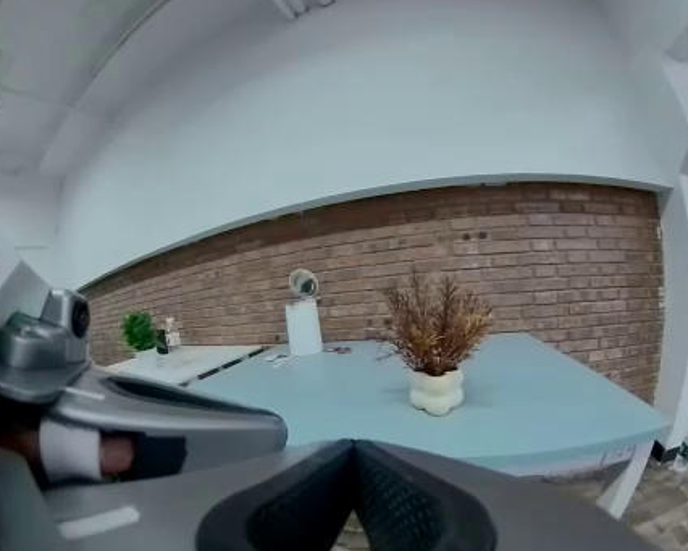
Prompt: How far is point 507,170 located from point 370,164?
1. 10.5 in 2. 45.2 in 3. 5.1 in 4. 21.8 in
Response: 4

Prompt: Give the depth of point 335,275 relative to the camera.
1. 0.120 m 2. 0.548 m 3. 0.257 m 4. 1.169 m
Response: 4

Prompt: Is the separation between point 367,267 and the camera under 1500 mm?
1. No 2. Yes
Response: 2

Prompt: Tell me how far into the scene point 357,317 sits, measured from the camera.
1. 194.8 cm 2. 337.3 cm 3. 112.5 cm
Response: 3

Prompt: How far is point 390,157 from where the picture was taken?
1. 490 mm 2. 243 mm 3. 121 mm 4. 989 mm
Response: 4

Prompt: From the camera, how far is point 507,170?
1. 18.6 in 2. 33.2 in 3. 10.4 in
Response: 2

